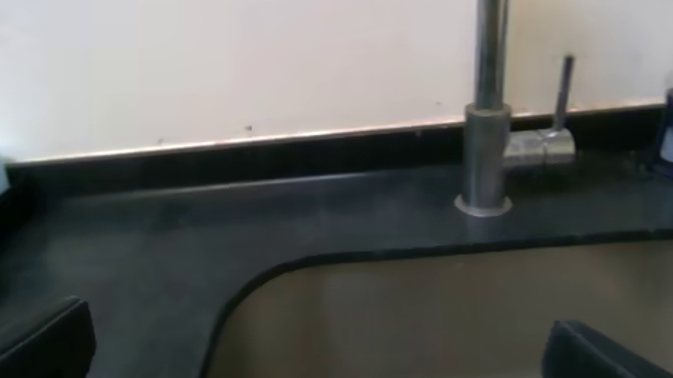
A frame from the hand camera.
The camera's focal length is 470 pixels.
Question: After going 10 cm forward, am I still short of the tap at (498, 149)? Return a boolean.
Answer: True

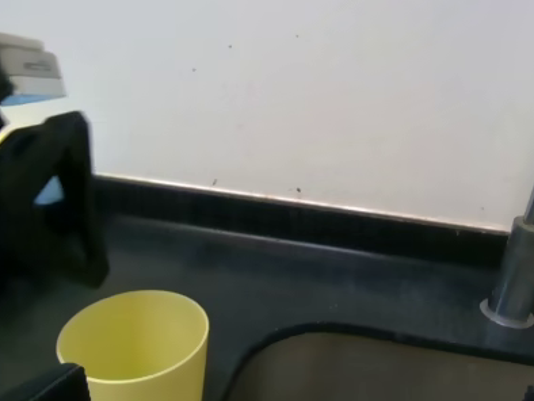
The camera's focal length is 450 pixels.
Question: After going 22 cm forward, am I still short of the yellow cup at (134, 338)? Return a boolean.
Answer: False

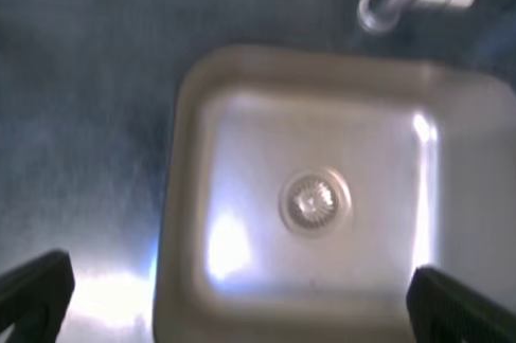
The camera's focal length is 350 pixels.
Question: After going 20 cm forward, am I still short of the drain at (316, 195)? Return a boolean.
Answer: True

